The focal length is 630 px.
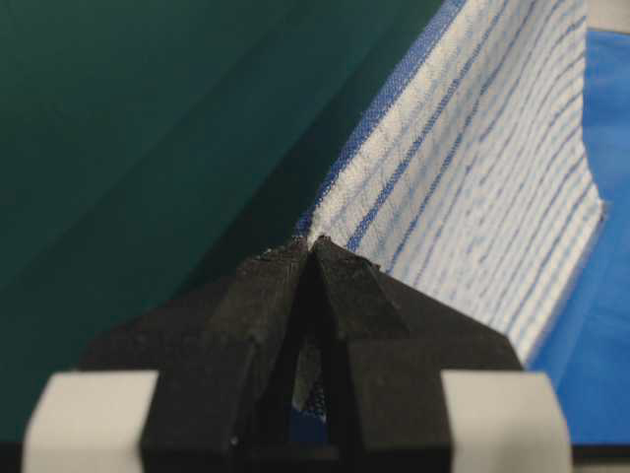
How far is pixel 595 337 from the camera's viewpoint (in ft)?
1.360

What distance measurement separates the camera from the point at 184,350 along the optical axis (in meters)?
0.091

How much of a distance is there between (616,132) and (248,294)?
532 millimetres

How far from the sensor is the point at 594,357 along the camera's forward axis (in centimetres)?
40.4

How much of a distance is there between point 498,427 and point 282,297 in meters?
0.053

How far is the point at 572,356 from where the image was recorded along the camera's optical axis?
0.408 meters

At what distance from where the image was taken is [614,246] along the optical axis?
0.463 m

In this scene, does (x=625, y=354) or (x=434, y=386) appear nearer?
(x=434, y=386)

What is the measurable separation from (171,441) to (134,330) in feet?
0.086

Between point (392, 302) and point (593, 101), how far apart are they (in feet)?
1.806

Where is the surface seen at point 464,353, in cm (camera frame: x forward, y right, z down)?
(9.0, 2.3, 1.7)

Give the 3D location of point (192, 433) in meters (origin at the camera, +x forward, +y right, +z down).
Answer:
(0.076, -0.014, 0.024)

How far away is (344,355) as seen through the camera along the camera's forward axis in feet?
0.319

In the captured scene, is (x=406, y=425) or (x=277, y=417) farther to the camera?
(x=277, y=417)

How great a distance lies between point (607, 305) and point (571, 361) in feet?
0.175

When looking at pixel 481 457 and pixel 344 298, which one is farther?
pixel 344 298

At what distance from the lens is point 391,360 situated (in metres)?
0.089

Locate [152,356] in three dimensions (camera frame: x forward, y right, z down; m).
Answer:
(0.091, -0.022, 0.018)

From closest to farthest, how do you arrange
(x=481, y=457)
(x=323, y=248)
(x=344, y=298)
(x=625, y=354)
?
(x=481, y=457)
(x=344, y=298)
(x=323, y=248)
(x=625, y=354)

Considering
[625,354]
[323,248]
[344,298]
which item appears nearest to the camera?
[344,298]

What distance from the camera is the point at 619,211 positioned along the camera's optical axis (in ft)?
1.602

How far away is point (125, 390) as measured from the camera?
83mm

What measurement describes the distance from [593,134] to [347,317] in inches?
20.45
